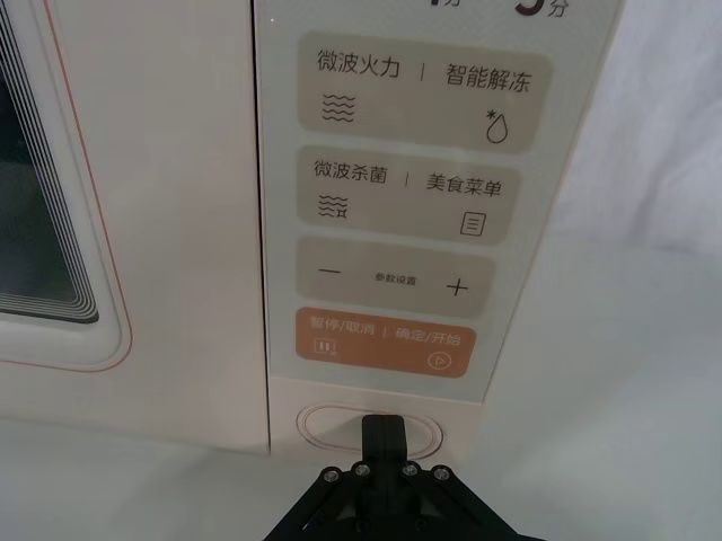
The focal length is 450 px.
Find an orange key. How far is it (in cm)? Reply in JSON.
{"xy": [384, 342], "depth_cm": 14.7}
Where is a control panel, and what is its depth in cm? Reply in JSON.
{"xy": [423, 182], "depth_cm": 11.6}
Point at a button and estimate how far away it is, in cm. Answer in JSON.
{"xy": [328, 424], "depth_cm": 17.4}
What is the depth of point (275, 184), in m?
0.121
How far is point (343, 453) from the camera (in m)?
0.183
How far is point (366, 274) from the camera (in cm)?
13.3
